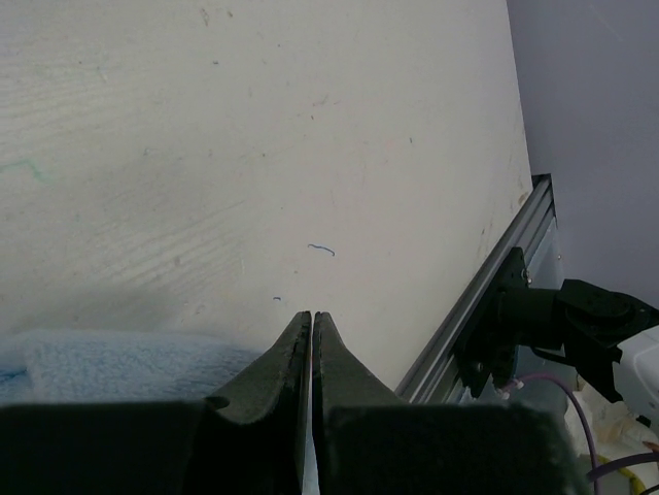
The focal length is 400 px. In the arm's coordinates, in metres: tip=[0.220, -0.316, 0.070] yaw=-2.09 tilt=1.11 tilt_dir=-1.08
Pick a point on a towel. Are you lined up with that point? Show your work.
Towel: at (46, 365)
Going straight down, the gripper lands at: (219, 303)
Gap right in the image ≈ -0.071 m
Gap up in the image ≈ -0.014 m
Image right, in the arm's axes = (cos(yaw), sin(yaw)) = (cos(-2.09), sin(-2.09)) = (-0.496, -0.868)
Image up, in the arm's axes = (-sin(yaw), cos(yaw)) = (0.868, -0.496)
Move = gap right × image right + gap up × image up = -0.071 × (-0.496, -0.868) + (-0.014) × (0.868, -0.496) = (0.023, 0.069) m
New position = tip + move = (0.220, -0.316) + (0.023, 0.069) = (0.243, -0.247) m
Length of the move = √(0.023² + 0.069²) = 0.073 m
Lined up (within 0.02 m)? 0.073 ≥ 0.02, so no
